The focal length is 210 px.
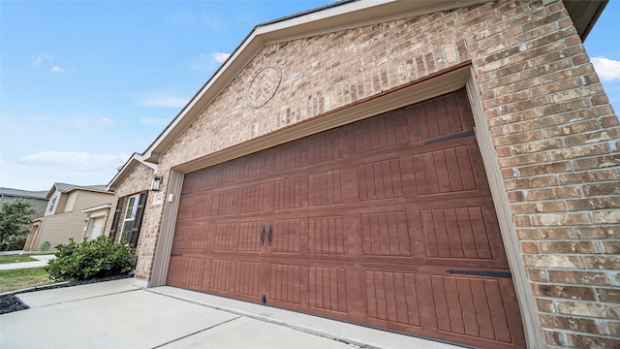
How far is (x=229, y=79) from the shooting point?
4215 millimetres

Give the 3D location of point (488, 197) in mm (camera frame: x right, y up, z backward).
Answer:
(1507, -192, -1795)

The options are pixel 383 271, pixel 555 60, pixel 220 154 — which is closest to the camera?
pixel 555 60

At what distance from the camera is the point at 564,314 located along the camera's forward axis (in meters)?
1.17

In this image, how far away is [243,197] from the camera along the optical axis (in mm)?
3576

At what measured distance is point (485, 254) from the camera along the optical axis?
1.72 m

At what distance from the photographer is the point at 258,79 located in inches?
145

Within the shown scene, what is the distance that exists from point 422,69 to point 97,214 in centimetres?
1367

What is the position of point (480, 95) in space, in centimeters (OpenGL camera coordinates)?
(139, 64, -174)

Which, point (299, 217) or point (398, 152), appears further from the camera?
point (299, 217)

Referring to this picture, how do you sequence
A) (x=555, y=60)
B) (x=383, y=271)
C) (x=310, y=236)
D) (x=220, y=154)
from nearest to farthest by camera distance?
1. (x=555, y=60)
2. (x=383, y=271)
3. (x=310, y=236)
4. (x=220, y=154)

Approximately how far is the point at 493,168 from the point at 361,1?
7.22 ft

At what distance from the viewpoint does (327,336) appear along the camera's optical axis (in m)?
1.91

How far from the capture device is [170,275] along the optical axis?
4.24 m

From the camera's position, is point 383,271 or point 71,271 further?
point 71,271

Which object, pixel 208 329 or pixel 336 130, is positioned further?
pixel 336 130

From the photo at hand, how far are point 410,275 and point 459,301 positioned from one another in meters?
0.39

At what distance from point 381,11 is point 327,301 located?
10.7ft

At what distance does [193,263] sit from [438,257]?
13.0 ft

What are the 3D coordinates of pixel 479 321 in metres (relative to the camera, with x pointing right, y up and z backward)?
(1.31, -1.14, -1.65)

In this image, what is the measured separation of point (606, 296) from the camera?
3.62ft

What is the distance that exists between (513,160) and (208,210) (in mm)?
4274

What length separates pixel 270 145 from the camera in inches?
137
